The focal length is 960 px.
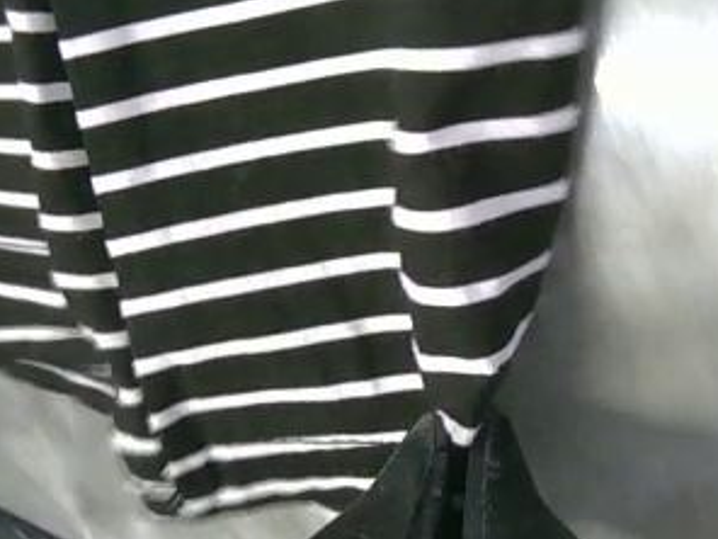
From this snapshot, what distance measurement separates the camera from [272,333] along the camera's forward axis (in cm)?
16.4

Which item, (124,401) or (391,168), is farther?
(124,401)

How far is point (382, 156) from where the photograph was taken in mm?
140

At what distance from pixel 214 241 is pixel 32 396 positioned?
0.297 ft

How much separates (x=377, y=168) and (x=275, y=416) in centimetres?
5.4

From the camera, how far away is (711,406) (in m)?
0.12

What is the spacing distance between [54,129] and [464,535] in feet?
0.37

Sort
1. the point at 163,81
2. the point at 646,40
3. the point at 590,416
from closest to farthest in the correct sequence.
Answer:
the point at 646,40
the point at 590,416
the point at 163,81

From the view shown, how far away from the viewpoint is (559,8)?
113 millimetres

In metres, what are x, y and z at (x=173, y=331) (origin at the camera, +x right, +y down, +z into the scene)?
(-0.032, 0.011, 0.175)

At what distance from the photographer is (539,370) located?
5.49 inches

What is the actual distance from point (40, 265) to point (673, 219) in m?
0.13

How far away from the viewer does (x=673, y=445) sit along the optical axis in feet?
0.43

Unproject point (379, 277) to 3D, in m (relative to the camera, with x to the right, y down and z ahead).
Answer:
(0.003, 0.001, 0.148)

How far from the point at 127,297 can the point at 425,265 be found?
6.9 cm

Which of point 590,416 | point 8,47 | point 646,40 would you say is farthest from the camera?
point 8,47

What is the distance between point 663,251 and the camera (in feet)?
0.39

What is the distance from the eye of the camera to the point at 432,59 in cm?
12.0

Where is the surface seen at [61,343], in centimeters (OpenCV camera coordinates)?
(-6.0, 1.5, 20.5)

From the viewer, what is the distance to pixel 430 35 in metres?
0.12

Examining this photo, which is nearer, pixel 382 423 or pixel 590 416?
pixel 590 416

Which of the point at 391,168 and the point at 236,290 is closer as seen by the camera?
the point at 391,168

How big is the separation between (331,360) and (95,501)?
0.10 meters
